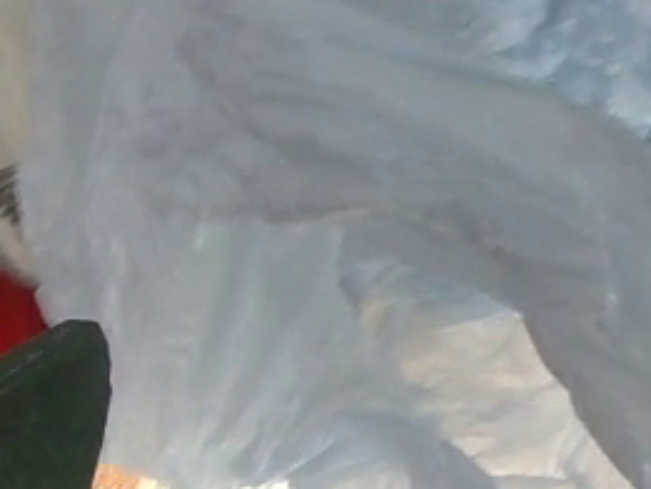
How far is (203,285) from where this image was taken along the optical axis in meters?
0.25

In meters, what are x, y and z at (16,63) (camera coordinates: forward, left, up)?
(0.241, 0.067, 0.040)

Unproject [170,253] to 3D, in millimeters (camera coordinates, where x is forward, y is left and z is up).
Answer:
(247, 34, -2)

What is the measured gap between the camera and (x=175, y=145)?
0.788 ft

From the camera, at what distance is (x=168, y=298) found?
0.823ft

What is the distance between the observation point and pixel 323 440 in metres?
0.27

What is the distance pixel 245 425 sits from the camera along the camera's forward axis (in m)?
0.26

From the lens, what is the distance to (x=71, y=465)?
13.5cm

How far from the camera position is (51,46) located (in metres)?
0.24

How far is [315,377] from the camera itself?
0.848 ft

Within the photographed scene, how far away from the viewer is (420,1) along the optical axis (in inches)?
9.33

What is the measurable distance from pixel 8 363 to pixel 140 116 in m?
0.12

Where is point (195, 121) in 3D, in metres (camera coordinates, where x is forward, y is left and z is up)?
(0.238, 0.028, 0.027)
